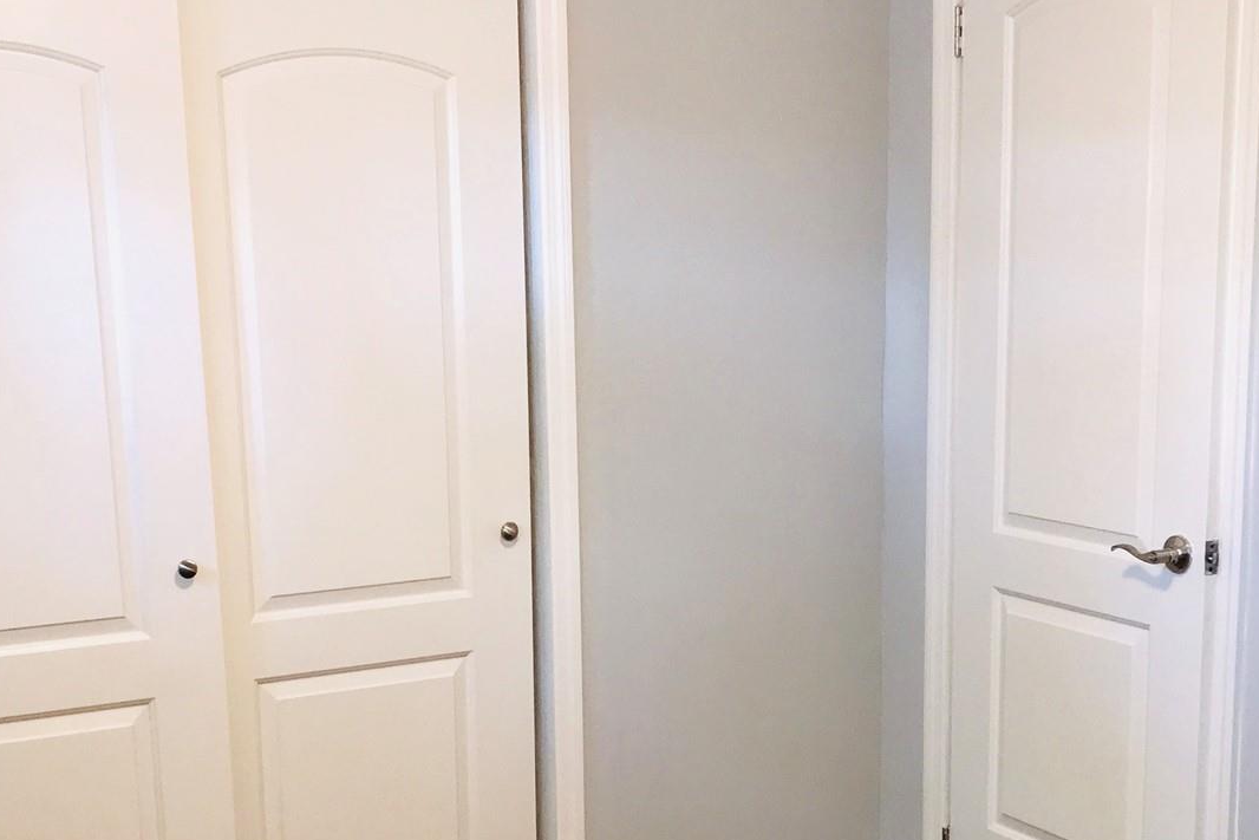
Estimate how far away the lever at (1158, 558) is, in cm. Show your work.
Endpoints: (1111, 550), (1192, 550)
Real size ≈ 14.0 cm
Size in the image = 1192 − 1111 = 81 px
Focal length ≈ 1950 px
Depth = focal length × real size ÷ size in the image = 1950 × 14.0 ÷ 81 = 337.0 cm
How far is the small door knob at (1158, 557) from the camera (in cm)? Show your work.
Endpoints: (1111, 549), (1192, 549)
Real size ≈ 14.1 cm
Size in the image = 1192 − 1111 = 81 px
Depth = focal length × real size ÷ size in the image = 1950 × 14.1 ÷ 81 = 339.4 cm
